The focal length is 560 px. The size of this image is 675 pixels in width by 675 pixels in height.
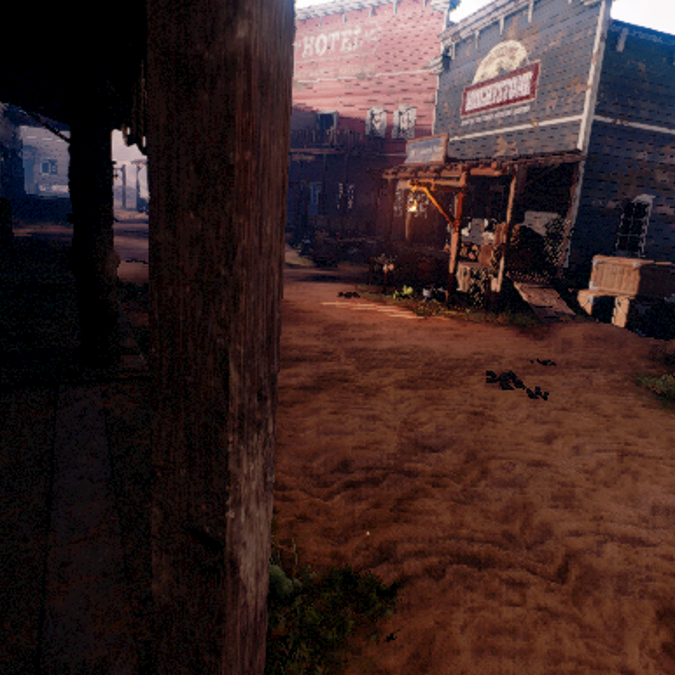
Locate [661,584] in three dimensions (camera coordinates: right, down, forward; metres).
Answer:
(2.37, 1.81, 3.82)

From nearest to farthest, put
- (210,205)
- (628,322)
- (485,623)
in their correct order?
(210,205) < (485,623) < (628,322)

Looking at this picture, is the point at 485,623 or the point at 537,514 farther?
the point at 537,514

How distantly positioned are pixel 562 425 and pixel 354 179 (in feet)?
89.3

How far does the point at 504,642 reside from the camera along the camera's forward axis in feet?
10.8

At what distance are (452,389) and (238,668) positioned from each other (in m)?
7.16

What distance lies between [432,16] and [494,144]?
1323cm

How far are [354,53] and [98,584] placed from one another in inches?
1305

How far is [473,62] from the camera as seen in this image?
19.2 m

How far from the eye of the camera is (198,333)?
0.87 m

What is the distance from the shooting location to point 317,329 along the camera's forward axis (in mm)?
11024

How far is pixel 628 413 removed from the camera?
7.39 meters

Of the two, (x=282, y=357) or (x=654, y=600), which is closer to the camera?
(x=654, y=600)

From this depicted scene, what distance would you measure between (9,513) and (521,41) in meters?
17.9

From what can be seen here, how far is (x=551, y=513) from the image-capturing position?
15.6 ft

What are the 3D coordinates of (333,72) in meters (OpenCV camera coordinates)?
(-0.11, -15.10, 32.26)

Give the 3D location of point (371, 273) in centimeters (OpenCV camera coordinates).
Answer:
(107, -188, 1654)

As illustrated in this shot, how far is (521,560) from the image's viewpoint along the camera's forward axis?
407 centimetres

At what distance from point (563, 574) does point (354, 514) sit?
1687 millimetres

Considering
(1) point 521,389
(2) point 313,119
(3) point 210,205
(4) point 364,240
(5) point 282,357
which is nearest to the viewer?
(3) point 210,205

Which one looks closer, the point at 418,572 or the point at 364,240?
the point at 418,572

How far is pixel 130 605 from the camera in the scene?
219 cm

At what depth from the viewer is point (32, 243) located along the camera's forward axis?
40.6 ft
